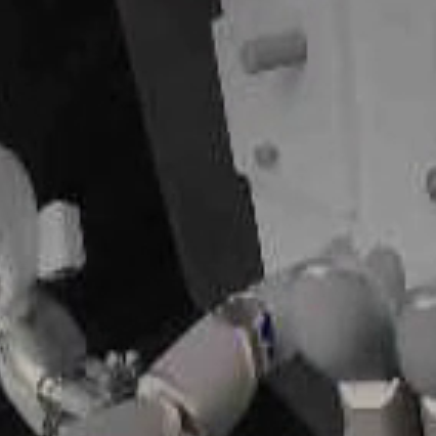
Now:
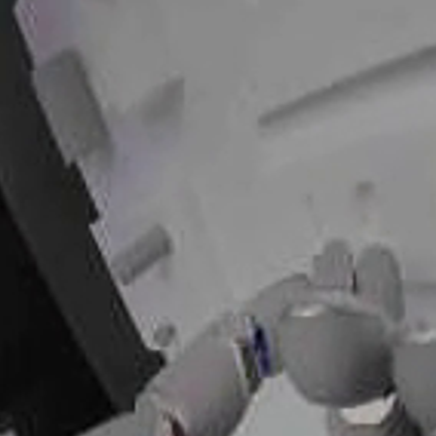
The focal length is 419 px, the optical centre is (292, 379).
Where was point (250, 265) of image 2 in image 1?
[392, 101]
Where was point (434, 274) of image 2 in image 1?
out of view
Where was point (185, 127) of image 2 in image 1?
out of view
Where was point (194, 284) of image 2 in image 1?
[321, 103]
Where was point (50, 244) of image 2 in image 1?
[153, 40]
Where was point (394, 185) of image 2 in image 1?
out of view
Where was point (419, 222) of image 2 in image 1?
out of view
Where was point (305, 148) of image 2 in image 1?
out of view
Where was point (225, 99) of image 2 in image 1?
out of view
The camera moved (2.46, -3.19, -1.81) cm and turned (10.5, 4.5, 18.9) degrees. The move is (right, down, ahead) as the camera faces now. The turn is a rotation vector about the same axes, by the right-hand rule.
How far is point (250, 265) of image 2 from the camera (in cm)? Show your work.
Match in image 1: (392, 101)
Lens distortion: too large to triangulate
Depth by eye ≈ 22.2 cm
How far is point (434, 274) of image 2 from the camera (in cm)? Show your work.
Match in image 1: out of view, so can't triangulate
Depth by eye ≈ 14.7 cm
